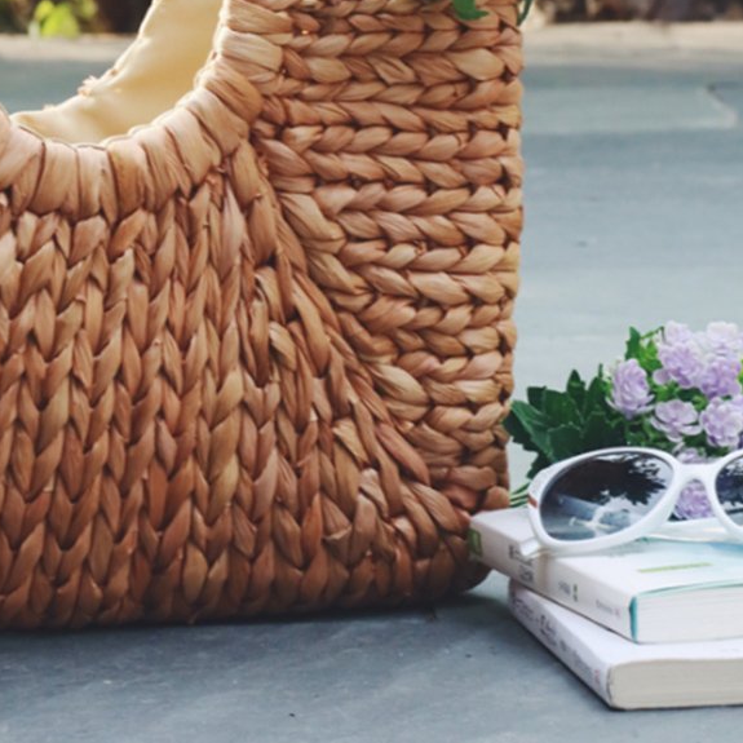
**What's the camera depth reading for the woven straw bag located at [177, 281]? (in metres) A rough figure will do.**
1.5

